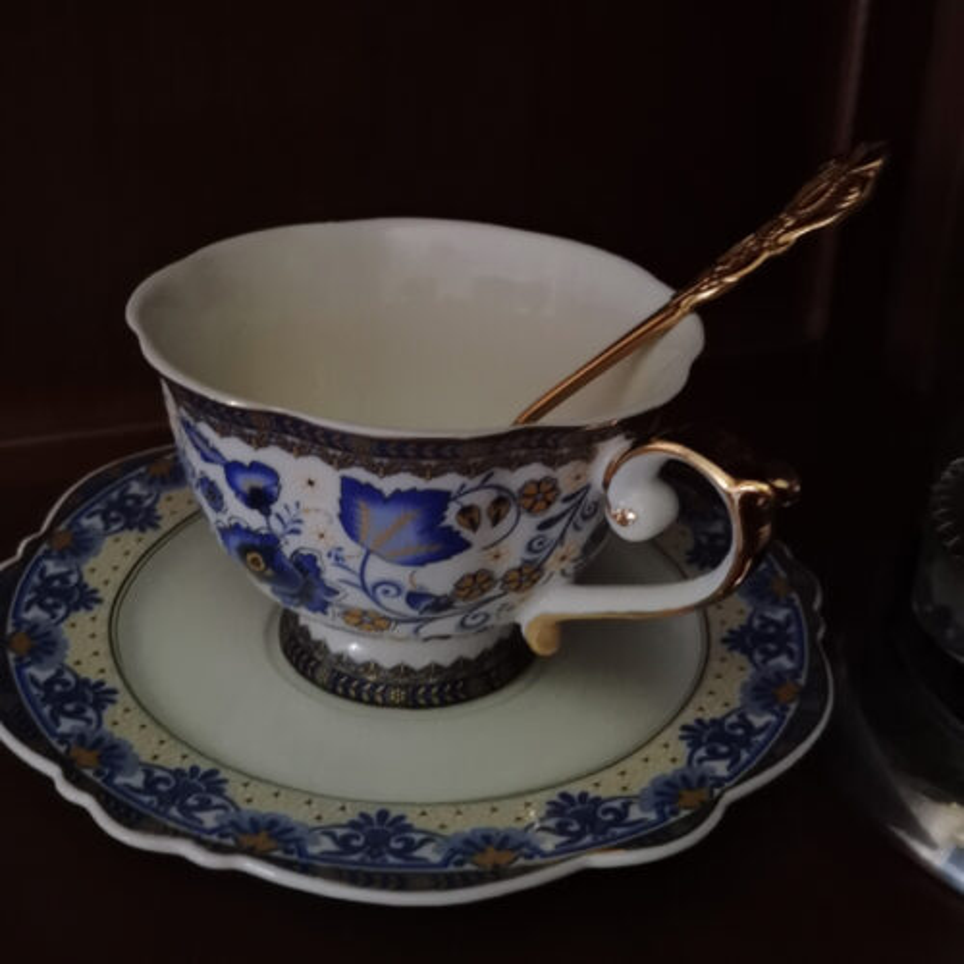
[INFO] the cup rim at 155,357 actual length: 4 inches
